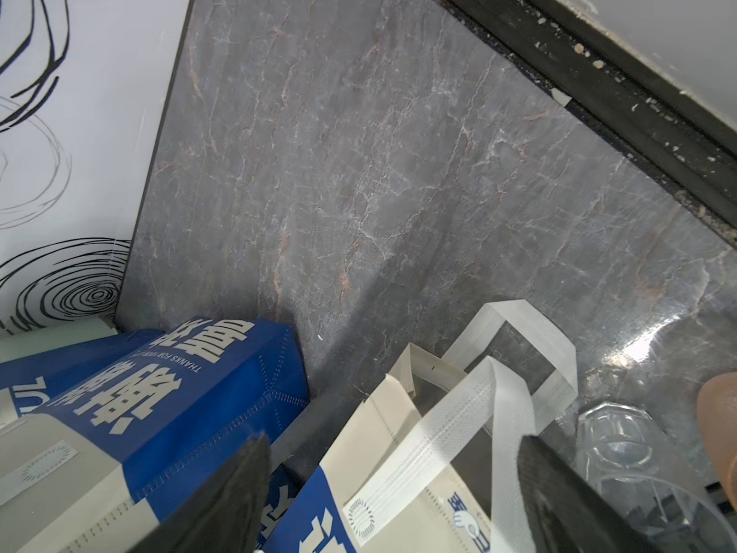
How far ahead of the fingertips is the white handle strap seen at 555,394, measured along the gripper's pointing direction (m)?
Approx. 0.146 m.
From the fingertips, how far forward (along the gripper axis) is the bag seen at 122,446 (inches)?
Approx. 4.0 in.
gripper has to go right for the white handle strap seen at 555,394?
Yes.
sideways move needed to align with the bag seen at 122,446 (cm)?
Left: 22.4 cm.
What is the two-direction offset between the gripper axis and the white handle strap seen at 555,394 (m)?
Right: 0.146 m; down: 0.130 m.
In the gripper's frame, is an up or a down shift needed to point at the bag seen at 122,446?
Down.
